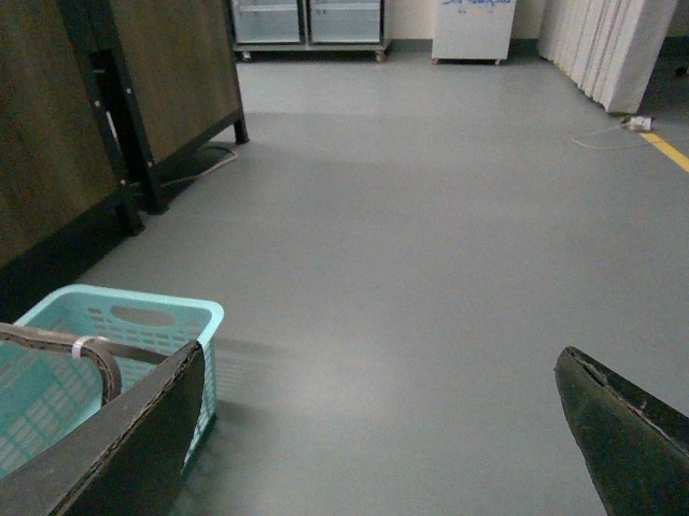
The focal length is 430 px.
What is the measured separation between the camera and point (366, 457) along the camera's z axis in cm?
62.2

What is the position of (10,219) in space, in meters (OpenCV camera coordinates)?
(-0.641, -0.083, 0.813)

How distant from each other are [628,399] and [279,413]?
2.183 feet

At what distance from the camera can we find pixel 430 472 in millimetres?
600

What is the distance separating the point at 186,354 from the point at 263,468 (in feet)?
1.958

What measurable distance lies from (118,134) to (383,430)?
98.7 centimetres

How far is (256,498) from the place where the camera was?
1.897 feet

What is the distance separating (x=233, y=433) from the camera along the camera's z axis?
656mm

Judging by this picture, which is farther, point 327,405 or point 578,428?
point 327,405

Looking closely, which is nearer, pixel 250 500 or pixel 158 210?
pixel 250 500

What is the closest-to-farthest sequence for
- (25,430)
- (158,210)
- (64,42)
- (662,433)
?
1. (662,433)
2. (25,430)
3. (64,42)
4. (158,210)

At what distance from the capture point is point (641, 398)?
0.078m

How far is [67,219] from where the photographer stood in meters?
0.933

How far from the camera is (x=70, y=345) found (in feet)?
1.395

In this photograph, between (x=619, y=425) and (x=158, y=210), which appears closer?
(x=619, y=425)

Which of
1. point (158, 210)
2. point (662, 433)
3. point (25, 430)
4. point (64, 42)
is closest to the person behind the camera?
point (662, 433)

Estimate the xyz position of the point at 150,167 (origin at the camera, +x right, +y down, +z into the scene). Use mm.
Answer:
(-537, -266, 1177)

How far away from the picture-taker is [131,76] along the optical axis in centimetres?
108.4

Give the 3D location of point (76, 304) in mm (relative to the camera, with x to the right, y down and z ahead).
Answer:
(-392, 61, 623)

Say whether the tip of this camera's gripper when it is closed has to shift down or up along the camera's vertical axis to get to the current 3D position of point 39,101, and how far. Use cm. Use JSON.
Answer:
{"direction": "up", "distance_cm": 34.8}

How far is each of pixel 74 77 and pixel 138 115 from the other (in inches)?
7.49

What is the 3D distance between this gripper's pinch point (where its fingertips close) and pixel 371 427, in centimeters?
61.0

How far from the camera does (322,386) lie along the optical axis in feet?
2.393

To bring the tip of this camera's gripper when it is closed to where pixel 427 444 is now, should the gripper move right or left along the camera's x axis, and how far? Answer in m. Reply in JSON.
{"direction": "right", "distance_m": 0.116}

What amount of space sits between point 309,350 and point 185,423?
72.1 centimetres

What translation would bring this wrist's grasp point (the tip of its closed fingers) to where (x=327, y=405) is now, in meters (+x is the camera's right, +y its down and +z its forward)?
(-0.036, 0.210, 0.597)

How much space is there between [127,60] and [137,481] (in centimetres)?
124.1
